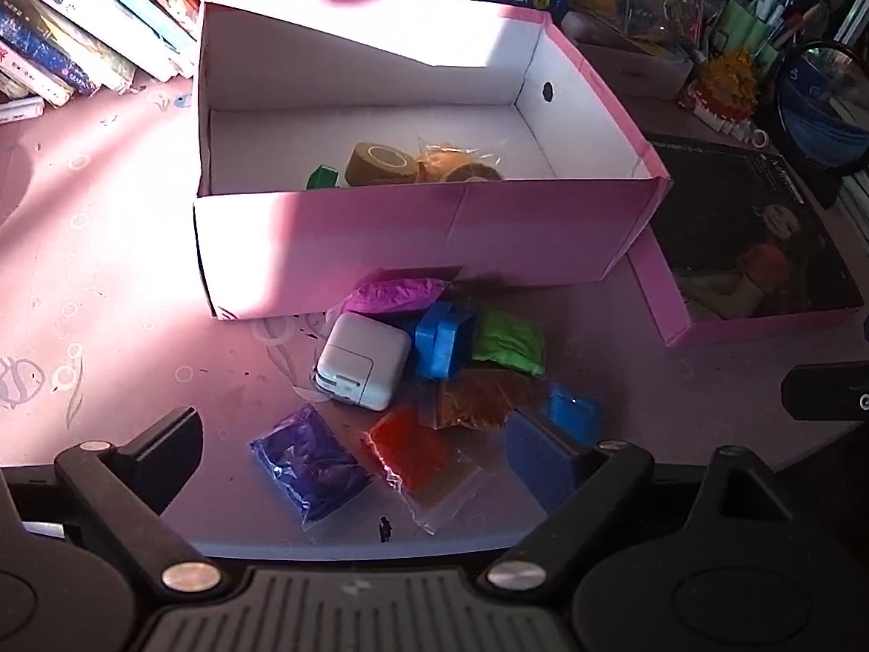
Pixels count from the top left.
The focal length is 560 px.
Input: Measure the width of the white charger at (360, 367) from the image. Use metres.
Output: About 0.044 meters, judging by the image.
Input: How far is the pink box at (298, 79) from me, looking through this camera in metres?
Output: Somewhere near 0.429 meters.
